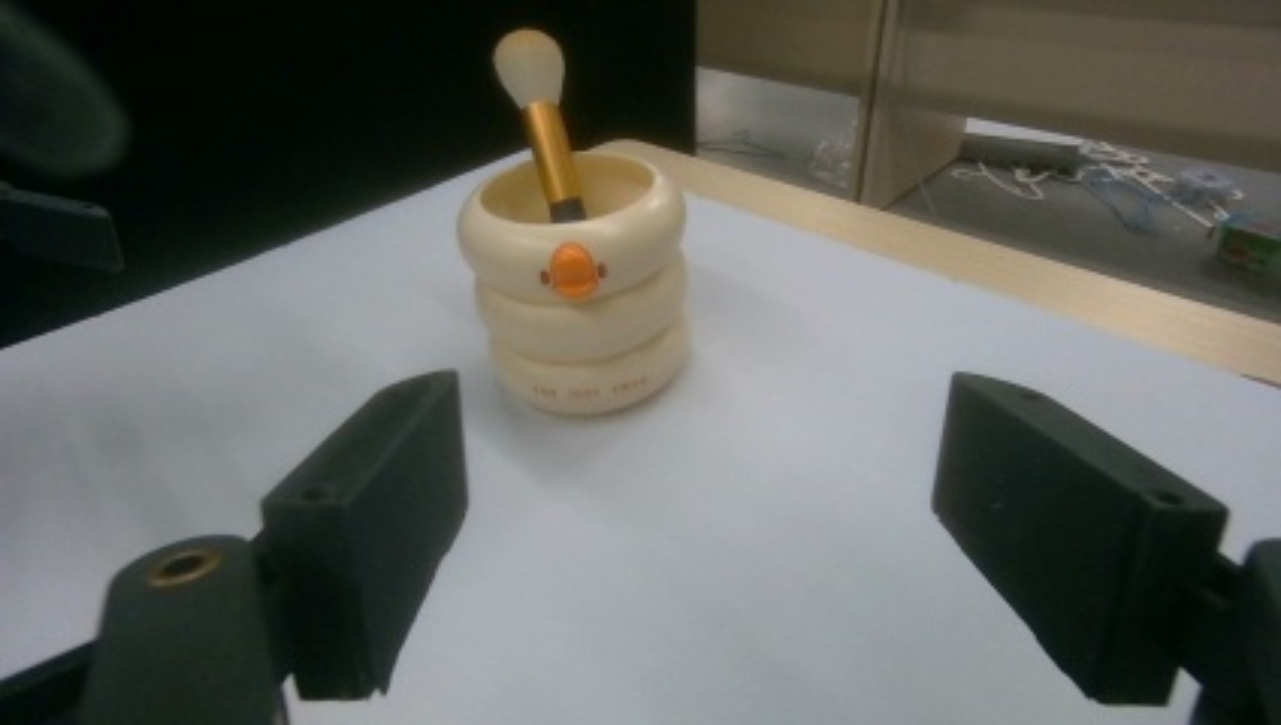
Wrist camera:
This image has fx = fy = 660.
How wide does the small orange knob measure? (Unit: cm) around 2.1 centimetres
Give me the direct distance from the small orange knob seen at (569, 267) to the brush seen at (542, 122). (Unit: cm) around 9.1 centimetres
